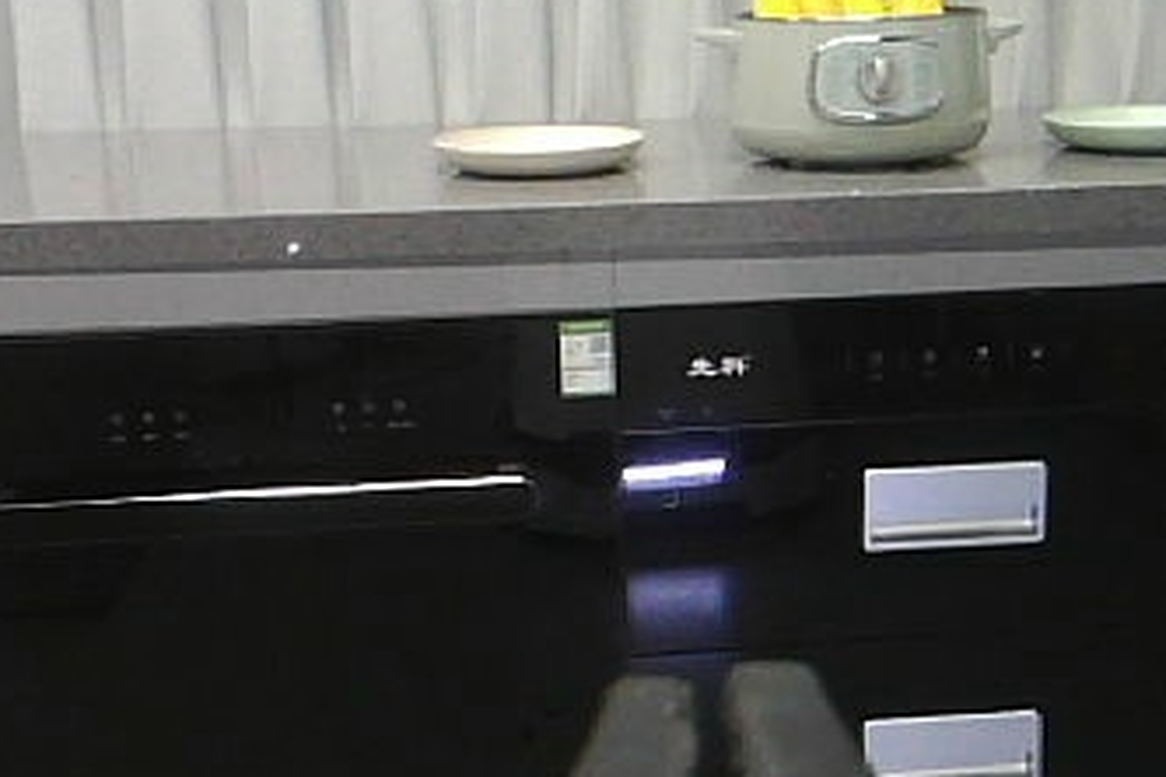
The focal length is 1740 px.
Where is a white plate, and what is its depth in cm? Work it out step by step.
Position in the image: (505, 148)
Edge pixels: (442, 152), (635, 152)
Span in pixels = 635 - 442 = 193 px
Real span: about 17.1 cm
Distance = focal length * real span / span in pixels = 1740 * 17.1 / 193 = 154.2 cm
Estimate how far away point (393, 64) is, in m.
1.982
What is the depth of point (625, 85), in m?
2.013
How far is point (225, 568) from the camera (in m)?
1.443
